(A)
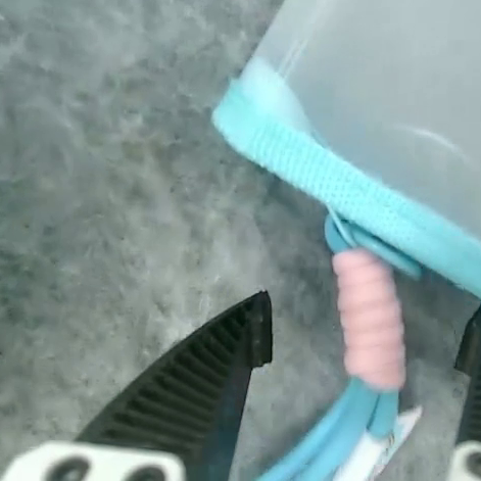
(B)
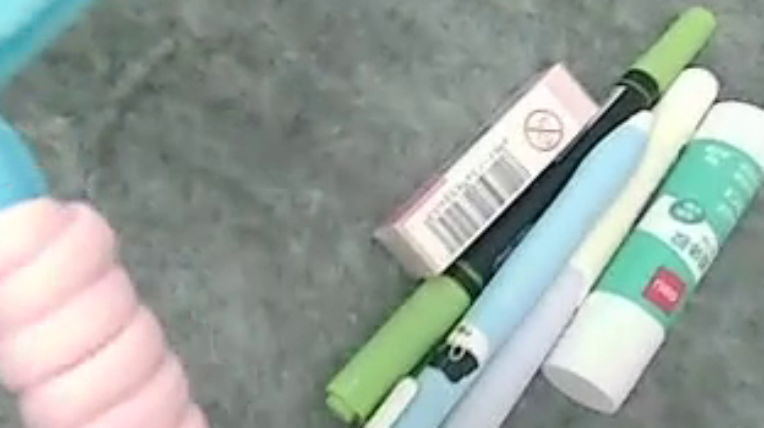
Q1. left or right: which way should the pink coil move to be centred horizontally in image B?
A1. right

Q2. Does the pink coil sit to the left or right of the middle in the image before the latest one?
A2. right

